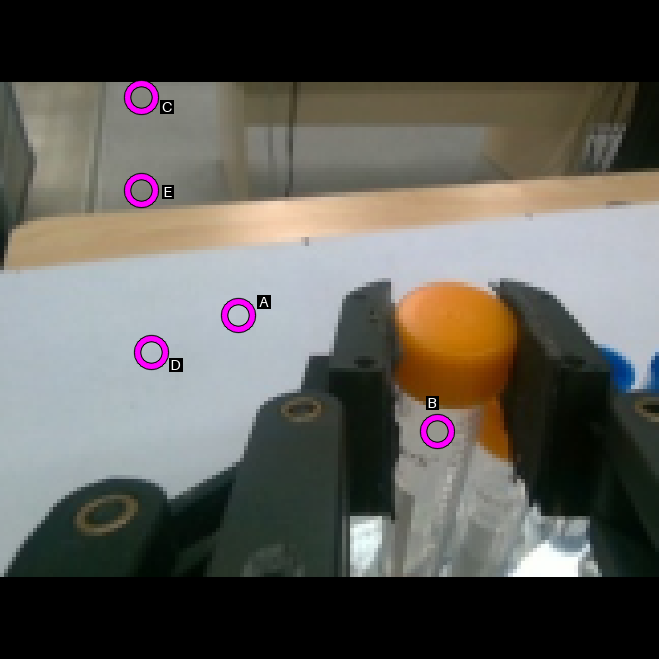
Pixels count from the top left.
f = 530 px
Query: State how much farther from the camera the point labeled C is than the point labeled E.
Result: 735 mm
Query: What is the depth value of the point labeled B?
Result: 103 mm
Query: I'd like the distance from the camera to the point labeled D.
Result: 294 mm
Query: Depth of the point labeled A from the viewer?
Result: 322 mm
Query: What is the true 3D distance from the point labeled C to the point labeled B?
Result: 2887 mm
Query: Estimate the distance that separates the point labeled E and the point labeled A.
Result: 1718 mm
